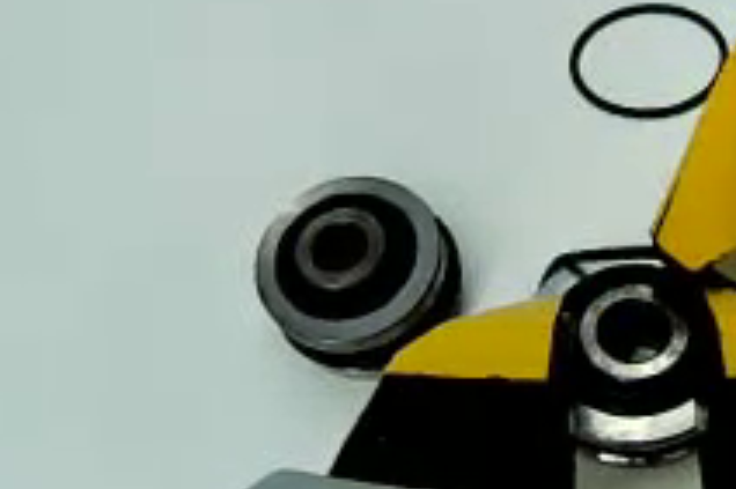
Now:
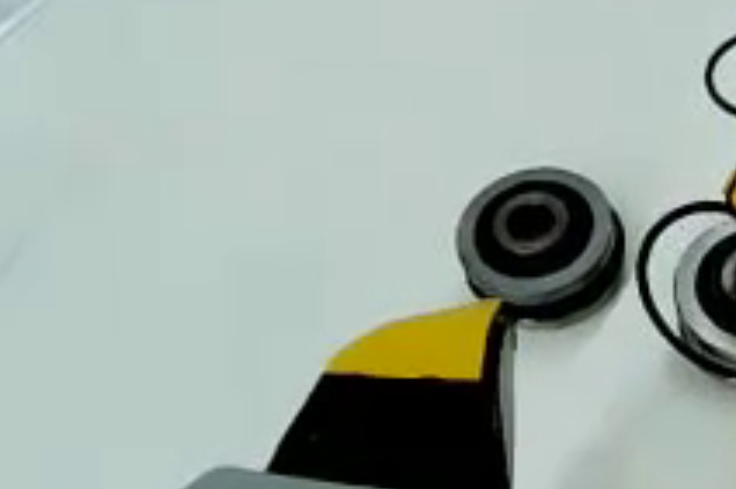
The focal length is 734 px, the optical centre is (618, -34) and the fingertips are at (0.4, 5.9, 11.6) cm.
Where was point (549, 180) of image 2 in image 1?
[364, 193]
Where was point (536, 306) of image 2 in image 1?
[353, 354]
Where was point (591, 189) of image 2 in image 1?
[415, 202]
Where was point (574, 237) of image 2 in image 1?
[393, 266]
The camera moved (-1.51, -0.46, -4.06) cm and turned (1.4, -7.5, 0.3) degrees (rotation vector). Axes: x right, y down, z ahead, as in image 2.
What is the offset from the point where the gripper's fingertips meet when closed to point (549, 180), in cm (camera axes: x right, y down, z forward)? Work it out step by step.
Match in image 1: (364, 193)
Lens distortion: too large to triangulate
Depth ≈ 19.2 cm
Right of the camera ≈ -1.9 cm
Down from the camera ≈ 5.8 cm
Offset = (right, down, depth) - fingertips = (-1.9, 5.8, 19.2) - (0.4, 5.9, 11.6) = (-2.3, -0.1, 7.6) cm
Would the fingertips close on that exact spot? no
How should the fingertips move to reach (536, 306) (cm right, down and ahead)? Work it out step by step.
Match in image 1: (353, 354)
Lens distortion: too large to triangulate
Depth ≈ 16.6 cm
Right of the camera ≈ -2.0 cm
Down from the camera ≈ 8.4 cm
Offset = (right, down, depth) - fingertips = (-2.0, 8.4, 16.6) - (0.4, 5.9, 11.6) = (-2.4, 2.5, 5.0) cm
Would the fingertips close on that exact spot? no
